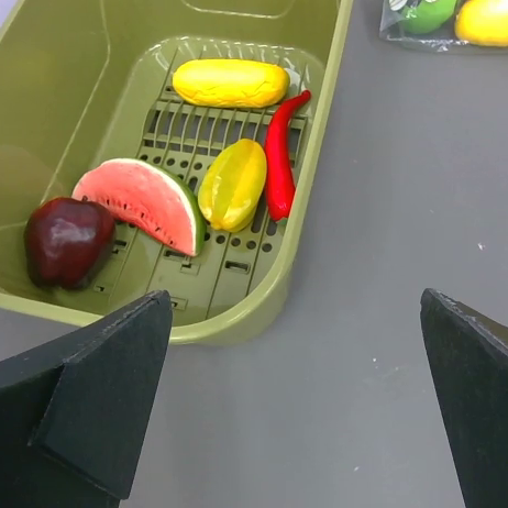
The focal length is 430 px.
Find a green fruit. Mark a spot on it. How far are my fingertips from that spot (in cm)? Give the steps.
Where the fingertips would meet: pixel (294, 300), depth ≈ 14.9 cm
Green fruit: pixel (421, 15), depth ≈ 47.6 cm
Forward = object depth - fingertip depth = 47.6 - 14.9 = 32.7 cm
Right of the fingertips ≈ 14.5 cm
Down from the fingertips ≈ -27.5 cm
Straight-line distance = √(forward² + right² + down²) = √(32.7² + 14.5² + (-27.5)²) = 45.1 cm
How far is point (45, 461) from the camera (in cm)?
7.6
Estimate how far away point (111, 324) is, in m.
0.108
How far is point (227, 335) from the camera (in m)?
0.331
